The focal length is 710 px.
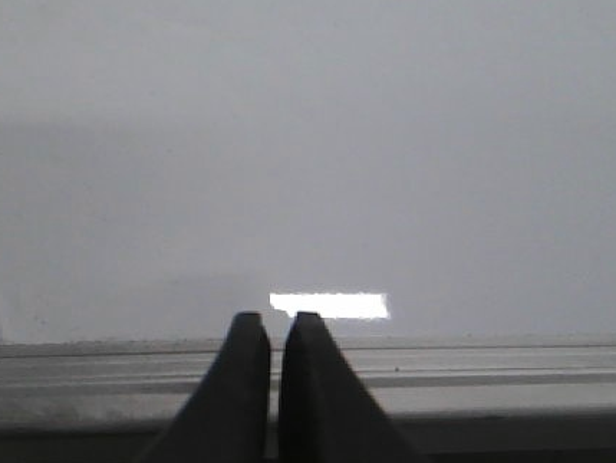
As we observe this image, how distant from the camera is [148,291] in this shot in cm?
16.6

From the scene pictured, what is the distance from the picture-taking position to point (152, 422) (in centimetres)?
15.9

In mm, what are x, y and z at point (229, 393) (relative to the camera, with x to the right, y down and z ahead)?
(-10, 19, 88)

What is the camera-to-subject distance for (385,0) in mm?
184

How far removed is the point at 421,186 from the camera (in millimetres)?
180

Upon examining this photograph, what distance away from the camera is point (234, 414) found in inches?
3.27

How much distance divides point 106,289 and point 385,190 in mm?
72

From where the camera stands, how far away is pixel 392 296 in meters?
0.175

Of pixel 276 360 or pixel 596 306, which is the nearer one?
pixel 276 360

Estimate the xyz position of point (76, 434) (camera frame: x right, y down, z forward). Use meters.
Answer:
(-0.050, 0.044, 0.157)

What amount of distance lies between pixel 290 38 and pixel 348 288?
0.064 metres

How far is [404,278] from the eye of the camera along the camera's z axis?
0.176m

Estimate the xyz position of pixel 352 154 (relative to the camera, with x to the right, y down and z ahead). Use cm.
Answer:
(1.1, -1.9, 17.8)

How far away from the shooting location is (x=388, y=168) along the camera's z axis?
0.589ft

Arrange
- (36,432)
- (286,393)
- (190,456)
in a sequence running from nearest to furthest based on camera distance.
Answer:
1. (190,456)
2. (286,393)
3. (36,432)

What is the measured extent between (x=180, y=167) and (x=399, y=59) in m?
0.063

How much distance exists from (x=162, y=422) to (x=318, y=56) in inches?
3.69

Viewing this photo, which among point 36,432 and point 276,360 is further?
point 36,432

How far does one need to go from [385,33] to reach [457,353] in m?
0.082

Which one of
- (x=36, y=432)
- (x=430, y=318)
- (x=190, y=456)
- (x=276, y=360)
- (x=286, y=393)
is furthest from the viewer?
(x=430, y=318)

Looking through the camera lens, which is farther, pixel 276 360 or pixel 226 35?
pixel 226 35

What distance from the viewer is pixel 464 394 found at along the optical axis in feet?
0.566
